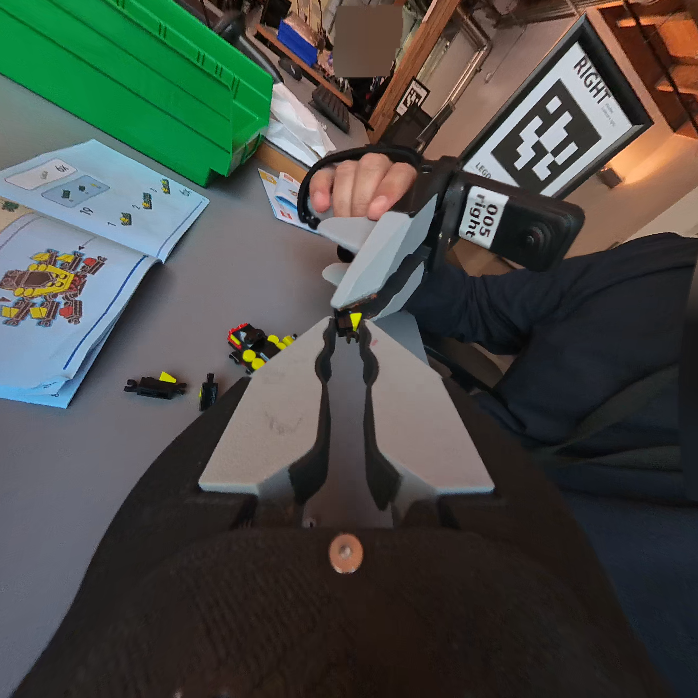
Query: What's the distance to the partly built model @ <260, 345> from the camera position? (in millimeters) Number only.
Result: 201
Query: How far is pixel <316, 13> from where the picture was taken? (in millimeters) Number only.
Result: 4207
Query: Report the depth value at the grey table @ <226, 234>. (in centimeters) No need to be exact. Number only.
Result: 30
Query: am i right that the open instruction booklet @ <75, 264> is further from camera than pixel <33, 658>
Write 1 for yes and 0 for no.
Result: 1
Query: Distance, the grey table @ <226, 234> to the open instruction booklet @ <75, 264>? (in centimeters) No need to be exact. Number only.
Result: 15
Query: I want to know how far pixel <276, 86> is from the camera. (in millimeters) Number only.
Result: 498
